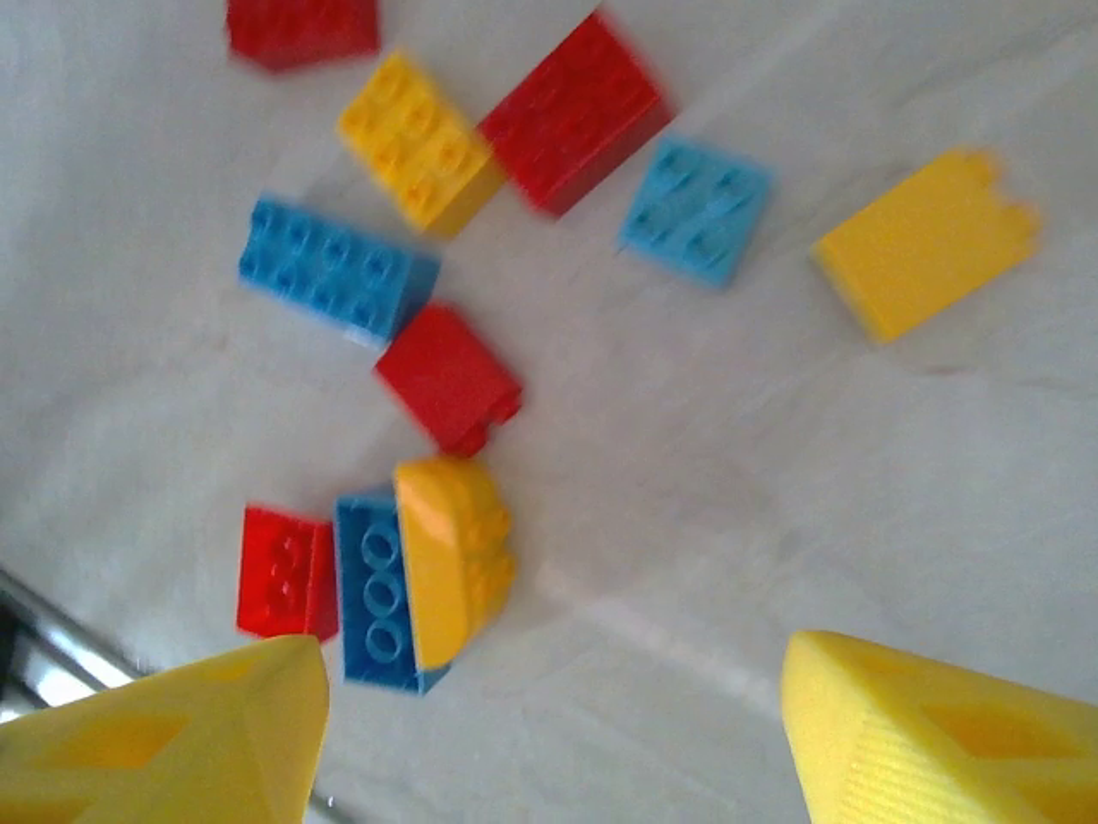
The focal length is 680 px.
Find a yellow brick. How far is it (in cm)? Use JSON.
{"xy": [929, 242], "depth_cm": 16.3}
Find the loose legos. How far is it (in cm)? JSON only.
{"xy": [446, 369], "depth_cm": 21.1}
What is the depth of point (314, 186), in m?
0.240
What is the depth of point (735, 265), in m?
0.193
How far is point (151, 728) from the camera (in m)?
0.070
